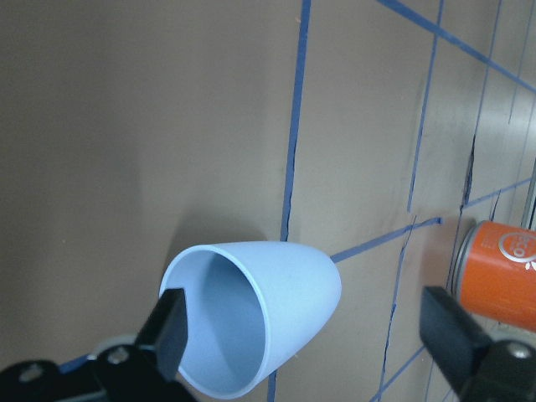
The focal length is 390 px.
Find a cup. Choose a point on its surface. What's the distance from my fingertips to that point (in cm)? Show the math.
Where the fingertips would meet: at (302, 294), depth ≈ 15.9 cm
Cup: at (261, 297), depth ≈ 18.5 cm
Forward = object depth - fingertip depth = 18.5 - 15.9 = 2.6 cm
Right of the fingertips ≈ -1.8 cm
Down from the fingertips ≈ 0.8 cm
Distance = sqrt(forward^2 + right^2 + down^2) = sqrt(2.6^2 + (-1.8)^2 + 0.8^2) = 3.3 cm
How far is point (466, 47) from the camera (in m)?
0.522
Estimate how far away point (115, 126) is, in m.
0.188
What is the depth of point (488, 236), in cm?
69.8
